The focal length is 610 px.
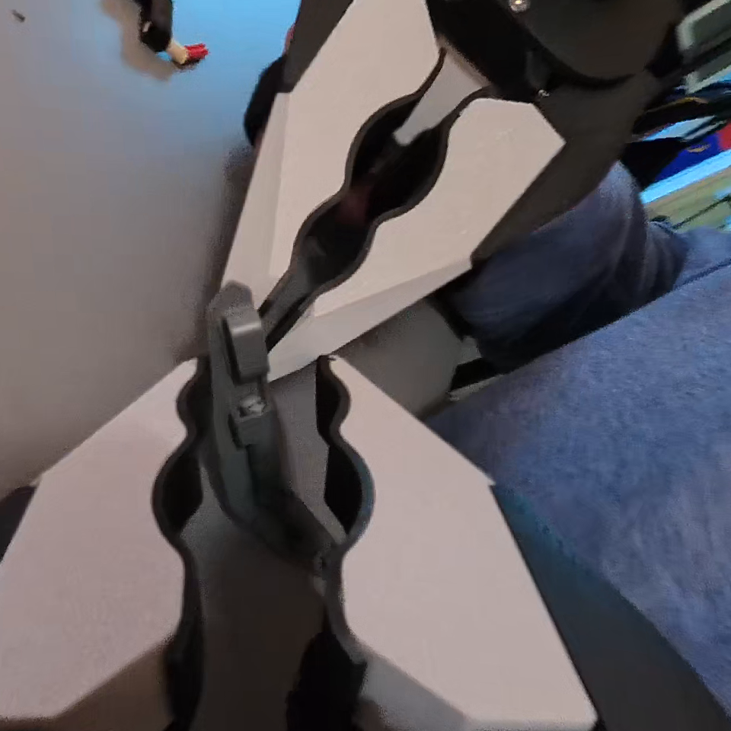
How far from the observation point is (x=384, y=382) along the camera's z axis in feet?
0.868

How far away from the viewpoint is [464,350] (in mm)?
351

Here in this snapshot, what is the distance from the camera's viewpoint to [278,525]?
0.170m

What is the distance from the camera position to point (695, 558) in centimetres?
15.9

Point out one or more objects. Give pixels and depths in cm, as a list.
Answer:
- grey bent lego beam (240, 406): 14.0 cm

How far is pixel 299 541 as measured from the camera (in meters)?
0.178

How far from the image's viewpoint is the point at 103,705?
5.7 cm

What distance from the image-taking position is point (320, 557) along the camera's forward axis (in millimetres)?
186

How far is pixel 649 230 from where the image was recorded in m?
0.340
